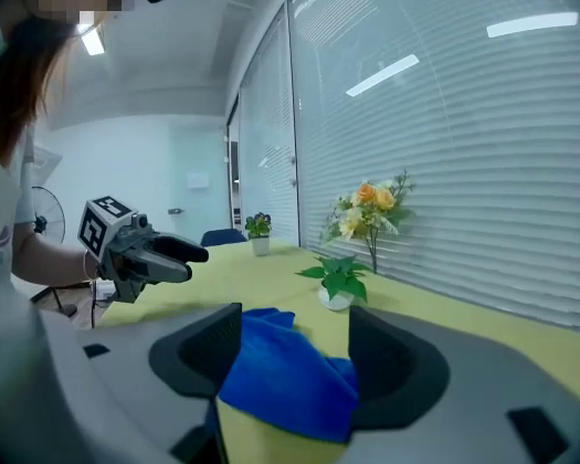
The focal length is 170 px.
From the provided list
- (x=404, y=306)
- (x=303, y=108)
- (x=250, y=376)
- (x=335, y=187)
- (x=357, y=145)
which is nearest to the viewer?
(x=250, y=376)

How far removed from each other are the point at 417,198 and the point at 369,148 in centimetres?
17.6

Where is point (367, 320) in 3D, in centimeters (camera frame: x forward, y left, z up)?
(7.4, -3.8, -4.5)

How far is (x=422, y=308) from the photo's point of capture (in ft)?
0.74

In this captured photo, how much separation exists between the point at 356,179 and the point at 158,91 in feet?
10.54

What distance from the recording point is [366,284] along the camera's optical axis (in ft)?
1.10

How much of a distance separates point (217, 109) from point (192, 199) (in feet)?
4.78

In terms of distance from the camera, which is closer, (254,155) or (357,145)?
(357,145)

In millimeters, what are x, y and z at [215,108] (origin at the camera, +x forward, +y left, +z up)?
(2106, 1165, 1906)

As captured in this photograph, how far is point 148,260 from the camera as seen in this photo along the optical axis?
180mm

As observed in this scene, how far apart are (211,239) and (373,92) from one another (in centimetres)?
123.5

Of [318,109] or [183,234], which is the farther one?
[183,234]

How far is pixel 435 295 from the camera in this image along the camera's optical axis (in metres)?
0.25

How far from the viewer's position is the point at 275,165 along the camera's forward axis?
2.770ft

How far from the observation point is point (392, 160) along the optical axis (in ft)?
1.08

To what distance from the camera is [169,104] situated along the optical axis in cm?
178.8

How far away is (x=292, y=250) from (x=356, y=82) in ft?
1.98

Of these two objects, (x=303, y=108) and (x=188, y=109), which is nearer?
(x=303, y=108)

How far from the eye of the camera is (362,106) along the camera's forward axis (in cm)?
36.2

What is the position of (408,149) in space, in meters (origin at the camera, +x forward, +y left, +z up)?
(0.292, -0.257, 0.177)

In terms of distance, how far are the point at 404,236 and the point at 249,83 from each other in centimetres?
172.1

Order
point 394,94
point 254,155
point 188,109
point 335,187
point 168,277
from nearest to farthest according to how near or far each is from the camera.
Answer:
point 168,277 → point 394,94 → point 335,187 → point 254,155 → point 188,109

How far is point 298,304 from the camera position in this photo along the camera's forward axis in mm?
291
